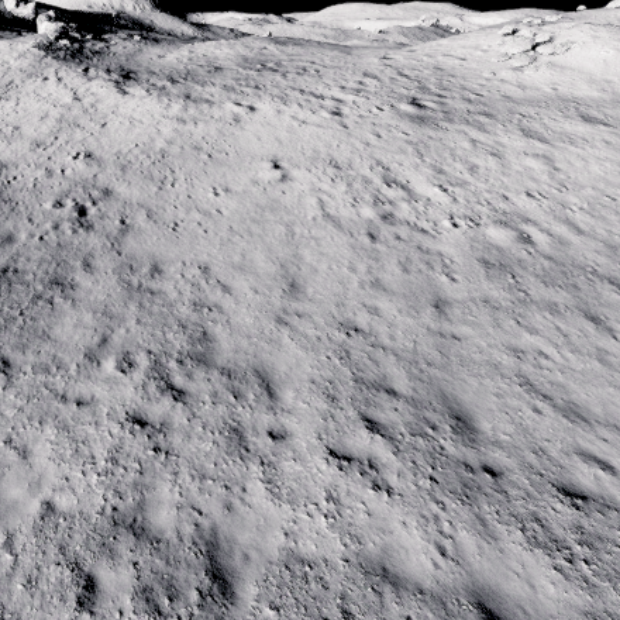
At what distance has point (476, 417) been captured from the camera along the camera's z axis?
386 inches

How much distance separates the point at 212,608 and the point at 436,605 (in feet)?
10.7

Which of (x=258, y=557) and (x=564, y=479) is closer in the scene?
(x=258, y=557)

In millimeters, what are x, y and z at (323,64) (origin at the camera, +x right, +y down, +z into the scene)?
(750, -17609, 34387)

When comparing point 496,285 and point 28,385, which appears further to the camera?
point 496,285

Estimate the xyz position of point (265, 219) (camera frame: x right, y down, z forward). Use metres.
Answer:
(-1.64, -3.16, 16.19)

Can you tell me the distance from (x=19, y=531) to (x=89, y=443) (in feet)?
6.18

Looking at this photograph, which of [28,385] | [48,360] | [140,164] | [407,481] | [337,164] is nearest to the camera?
[407,481]

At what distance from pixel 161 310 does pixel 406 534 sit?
7.91 metres

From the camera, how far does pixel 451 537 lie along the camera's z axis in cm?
742

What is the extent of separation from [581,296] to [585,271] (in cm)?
154

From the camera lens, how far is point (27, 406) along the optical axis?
8.64 m

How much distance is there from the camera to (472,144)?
2249 cm

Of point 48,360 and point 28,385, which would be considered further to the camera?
point 48,360

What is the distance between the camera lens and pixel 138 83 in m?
29.0

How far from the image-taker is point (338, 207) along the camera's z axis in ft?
56.9

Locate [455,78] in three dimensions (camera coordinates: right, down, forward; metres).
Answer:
(8.74, -14.08, 30.02)

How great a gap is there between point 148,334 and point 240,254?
4.49 meters

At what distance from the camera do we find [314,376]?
10.3 meters

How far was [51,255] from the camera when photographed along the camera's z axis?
13.1 m

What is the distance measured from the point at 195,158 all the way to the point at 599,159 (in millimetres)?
17312

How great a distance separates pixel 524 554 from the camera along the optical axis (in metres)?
7.34

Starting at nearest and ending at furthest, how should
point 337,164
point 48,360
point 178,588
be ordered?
point 178,588 < point 48,360 < point 337,164
